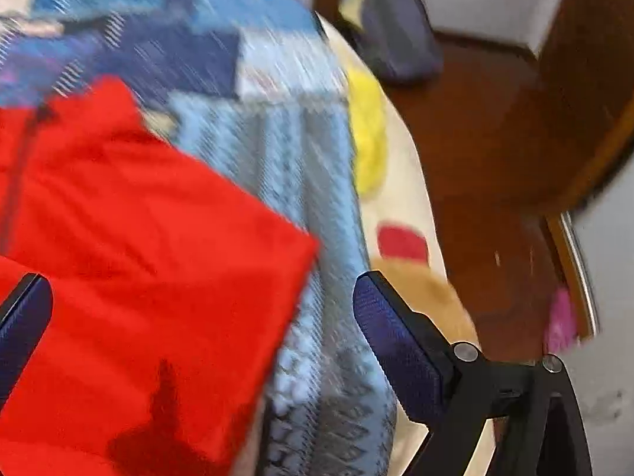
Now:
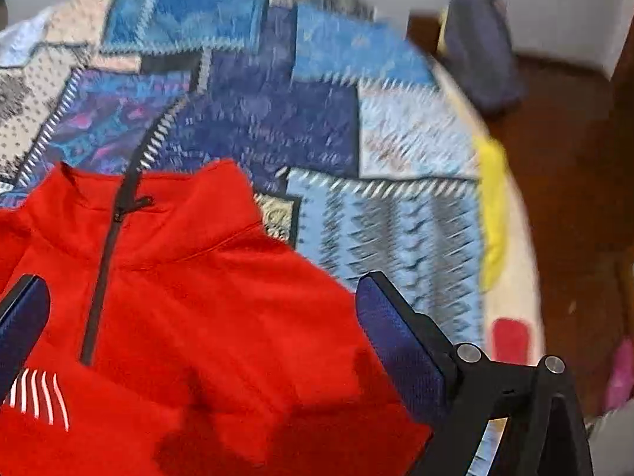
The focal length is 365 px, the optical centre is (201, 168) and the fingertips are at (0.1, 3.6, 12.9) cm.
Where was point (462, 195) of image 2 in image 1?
[333, 112]
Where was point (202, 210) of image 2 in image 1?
[96, 118]
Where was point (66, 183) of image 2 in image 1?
out of view
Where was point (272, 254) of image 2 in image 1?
[151, 146]
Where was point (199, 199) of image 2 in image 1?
[93, 111]
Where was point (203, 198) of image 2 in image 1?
[97, 109]
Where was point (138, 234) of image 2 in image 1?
[47, 143]
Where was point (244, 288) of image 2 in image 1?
[129, 173]
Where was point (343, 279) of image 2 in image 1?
[218, 170]
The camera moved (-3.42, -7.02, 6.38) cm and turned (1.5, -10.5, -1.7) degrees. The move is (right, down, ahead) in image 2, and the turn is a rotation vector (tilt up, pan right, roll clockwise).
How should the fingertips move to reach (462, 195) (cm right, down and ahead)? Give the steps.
Match in image 1: (333, 112)
Lens distortion: too large to triangulate
Estimated depth ~ 26.2 cm
Right of the camera ~ 23.1 cm
Down from the camera ~ 2.4 cm
Offset = (right, down, depth) - fingertips = (23.1, 2.4, 26.2) - (0.1, 3.6, 12.9) = (23.0, -1.2, 13.3) cm
Between the fingers? no
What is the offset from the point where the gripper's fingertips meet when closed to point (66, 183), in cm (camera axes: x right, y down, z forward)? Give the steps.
Match in image 1: out of view, so can't triangulate
Estimated depth ~ 31.9 cm
Right of the camera ~ -12.4 cm
Down from the camera ~ 1.4 cm
Offset = (right, down, depth) - fingertips = (-12.4, 1.4, 31.9) - (0.1, 3.6, 12.9) = (-12.5, -2.2, 19.0) cm
Between the fingers? no
